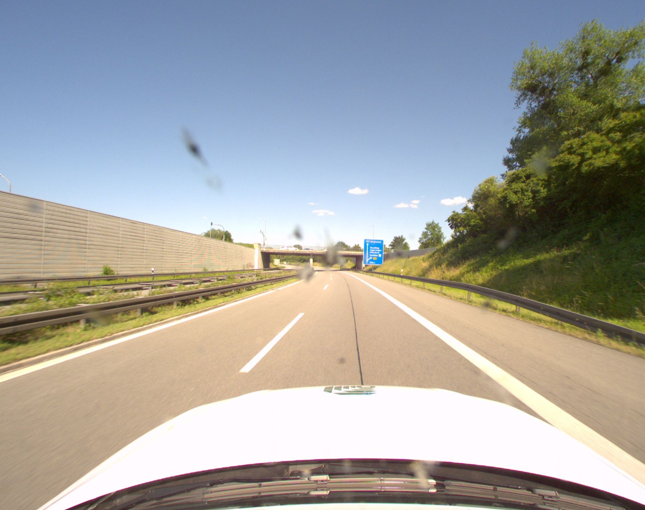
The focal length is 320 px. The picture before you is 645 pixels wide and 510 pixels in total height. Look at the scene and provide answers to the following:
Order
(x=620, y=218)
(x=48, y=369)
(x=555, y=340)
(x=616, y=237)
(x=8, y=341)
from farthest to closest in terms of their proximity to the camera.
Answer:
(x=620, y=218) > (x=616, y=237) > (x=8, y=341) > (x=555, y=340) > (x=48, y=369)

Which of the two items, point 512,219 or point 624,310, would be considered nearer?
point 624,310

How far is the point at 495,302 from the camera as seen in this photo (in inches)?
475

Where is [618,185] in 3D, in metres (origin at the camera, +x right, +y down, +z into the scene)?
(16.10, -3.69, 16.20)

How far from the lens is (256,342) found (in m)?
6.75

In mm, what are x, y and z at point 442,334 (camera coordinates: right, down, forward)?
(2664, 1726, 6744)

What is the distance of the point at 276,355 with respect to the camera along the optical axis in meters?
5.71

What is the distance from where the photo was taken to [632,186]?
1480 cm

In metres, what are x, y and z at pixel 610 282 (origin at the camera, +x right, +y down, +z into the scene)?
(10.43, 0.98, 10.71)

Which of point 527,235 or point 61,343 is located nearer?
point 61,343

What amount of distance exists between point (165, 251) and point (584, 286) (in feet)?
138

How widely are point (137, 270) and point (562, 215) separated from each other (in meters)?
40.2

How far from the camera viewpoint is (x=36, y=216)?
24536mm

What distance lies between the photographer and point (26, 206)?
78.5 feet

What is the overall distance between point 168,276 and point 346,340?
109 feet

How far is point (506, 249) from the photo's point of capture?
2203 centimetres

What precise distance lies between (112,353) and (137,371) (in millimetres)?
1630

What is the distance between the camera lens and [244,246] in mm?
77670

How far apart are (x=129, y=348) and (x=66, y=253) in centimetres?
2617

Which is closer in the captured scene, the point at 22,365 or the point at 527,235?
the point at 22,365

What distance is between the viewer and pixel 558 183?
65.9 ft

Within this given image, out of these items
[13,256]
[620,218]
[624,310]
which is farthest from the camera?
[13,256]

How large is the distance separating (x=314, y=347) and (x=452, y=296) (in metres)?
10.3
